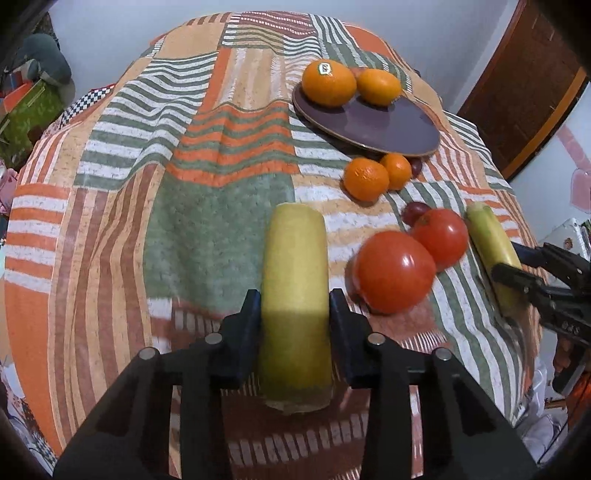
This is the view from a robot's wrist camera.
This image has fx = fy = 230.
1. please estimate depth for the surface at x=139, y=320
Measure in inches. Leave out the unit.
4.0
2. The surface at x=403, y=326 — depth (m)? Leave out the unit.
0.127
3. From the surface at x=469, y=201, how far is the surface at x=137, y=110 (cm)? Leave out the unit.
39.7
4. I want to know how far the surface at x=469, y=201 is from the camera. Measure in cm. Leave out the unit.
20.2
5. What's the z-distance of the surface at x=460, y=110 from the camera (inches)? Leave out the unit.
57.5
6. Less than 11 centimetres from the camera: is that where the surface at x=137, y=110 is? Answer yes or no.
no
